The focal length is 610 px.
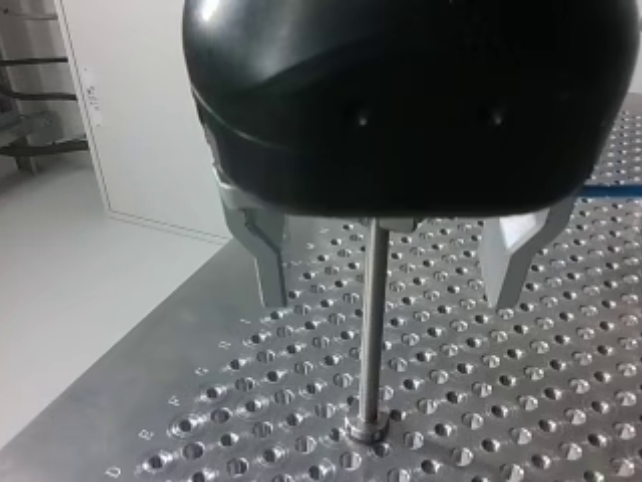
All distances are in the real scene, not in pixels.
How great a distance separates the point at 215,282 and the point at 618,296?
225mm

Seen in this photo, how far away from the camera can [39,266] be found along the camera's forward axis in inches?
62.21

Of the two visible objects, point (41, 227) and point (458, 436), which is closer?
point (458, 436)

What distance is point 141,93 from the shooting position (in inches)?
59.03

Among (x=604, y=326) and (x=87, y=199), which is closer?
(x=604, y=326)

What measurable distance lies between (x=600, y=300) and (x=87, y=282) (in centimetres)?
139.9

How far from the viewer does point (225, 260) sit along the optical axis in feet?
1.20

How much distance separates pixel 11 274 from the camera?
1553 millimetres

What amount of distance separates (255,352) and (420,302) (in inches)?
3.75

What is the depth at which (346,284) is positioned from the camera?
0.35 m

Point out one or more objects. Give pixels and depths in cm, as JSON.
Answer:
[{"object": "thin post", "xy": [372, 332], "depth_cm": 22.6}]

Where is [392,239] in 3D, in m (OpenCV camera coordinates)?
(0.045, -0.001, 0.387)

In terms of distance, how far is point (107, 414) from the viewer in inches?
10.41

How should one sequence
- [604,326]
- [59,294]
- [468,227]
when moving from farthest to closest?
[59,294], [468,227], [604,326]

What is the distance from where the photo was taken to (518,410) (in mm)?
266

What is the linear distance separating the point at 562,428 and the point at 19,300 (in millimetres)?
1458

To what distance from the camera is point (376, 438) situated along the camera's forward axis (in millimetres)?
249

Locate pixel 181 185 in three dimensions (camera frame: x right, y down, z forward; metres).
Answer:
(-0.364, -0.144, 1.610)
